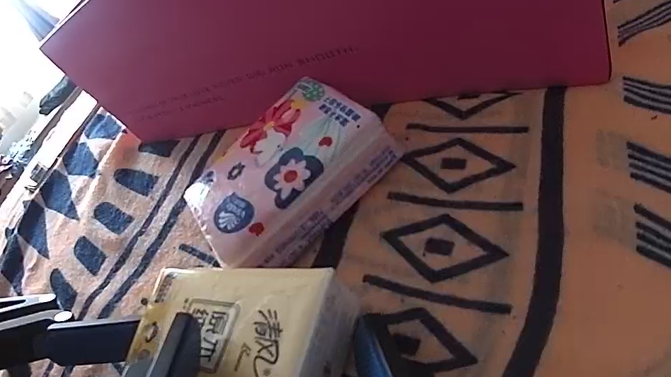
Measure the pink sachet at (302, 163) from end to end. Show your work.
Real size ≈ 7.0 cm
Opposite edges: (213, 249), (362, 106)
Apparent size = sqrt((362 - 213)^2 + (249 - 106)^2) = 207 px
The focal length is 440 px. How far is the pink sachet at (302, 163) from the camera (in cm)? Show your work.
Distance from the camera = focal length * real size / apparent size = 440 * 7.0 / 207 = 14.9 cm
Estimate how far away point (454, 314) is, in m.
0.112
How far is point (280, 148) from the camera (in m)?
0.153
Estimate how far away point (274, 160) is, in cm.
15.1
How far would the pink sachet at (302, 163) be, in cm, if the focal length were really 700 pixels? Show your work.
Distance from the camera = focal length * real size / apparent size = 700 * 7.0 / 207 = 23.7 cm
